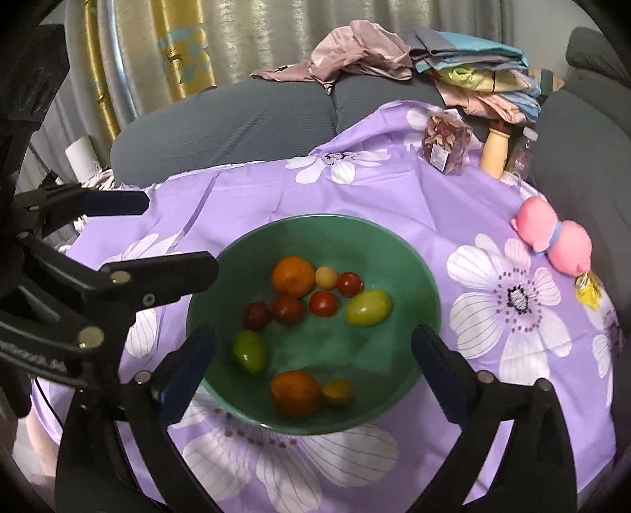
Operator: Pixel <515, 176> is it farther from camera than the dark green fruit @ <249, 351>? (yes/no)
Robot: yes
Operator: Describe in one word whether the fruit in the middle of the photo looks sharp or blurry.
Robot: Sharp
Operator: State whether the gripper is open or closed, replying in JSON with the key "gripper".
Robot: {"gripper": "open"}
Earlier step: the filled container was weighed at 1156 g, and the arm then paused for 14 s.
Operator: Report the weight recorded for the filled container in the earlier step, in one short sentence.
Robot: The filled container weighed 1156 g.
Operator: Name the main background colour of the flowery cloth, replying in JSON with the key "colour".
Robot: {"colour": "purple"}
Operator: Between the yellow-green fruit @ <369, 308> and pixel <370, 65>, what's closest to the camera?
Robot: That would be the yellow-green fruit @ <369, 308>.
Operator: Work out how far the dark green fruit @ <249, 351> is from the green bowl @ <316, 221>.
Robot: 0.145 meters
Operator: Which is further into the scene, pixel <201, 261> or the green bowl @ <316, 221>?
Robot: Farther: the green bowl @ <316, 221>
